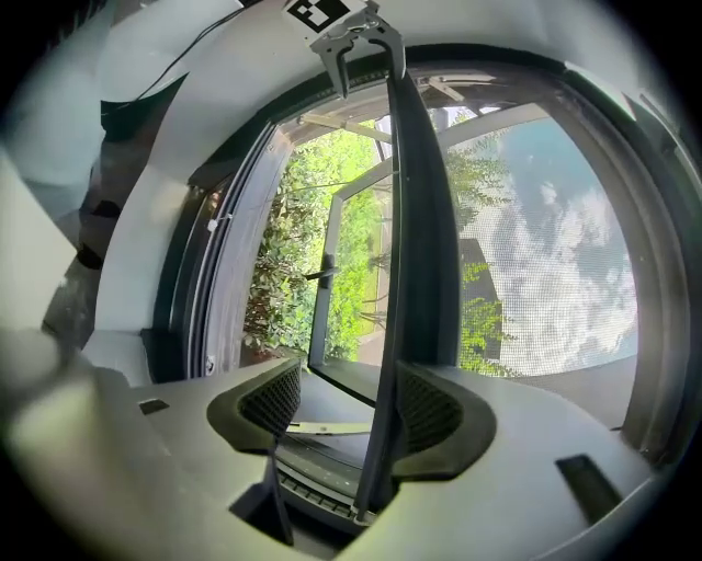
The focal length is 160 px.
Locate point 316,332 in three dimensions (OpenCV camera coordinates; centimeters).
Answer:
(-10.5, 17.8, 51.9)

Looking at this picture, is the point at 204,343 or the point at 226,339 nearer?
the point at 204,343

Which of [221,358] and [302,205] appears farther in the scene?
[302,205]

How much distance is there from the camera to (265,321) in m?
0.507

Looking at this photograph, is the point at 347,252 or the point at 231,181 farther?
the point at 347,252

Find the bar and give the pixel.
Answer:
(406, 219)

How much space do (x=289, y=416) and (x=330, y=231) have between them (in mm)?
576

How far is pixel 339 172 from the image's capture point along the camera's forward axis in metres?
0.858

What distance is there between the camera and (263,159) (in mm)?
337

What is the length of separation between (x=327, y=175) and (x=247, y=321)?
29.50 inches

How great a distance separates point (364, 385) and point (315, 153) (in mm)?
918

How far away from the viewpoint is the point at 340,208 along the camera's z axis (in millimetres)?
628

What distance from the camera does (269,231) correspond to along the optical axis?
0.505m

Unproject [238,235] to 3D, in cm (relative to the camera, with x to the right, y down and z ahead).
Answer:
(-23.0, -8.8, 30.7)

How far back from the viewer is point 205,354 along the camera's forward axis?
0.740 feet

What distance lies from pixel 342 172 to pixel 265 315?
0.863 metres

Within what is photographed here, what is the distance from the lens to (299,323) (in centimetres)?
60.1

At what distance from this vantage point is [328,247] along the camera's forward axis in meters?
0.580
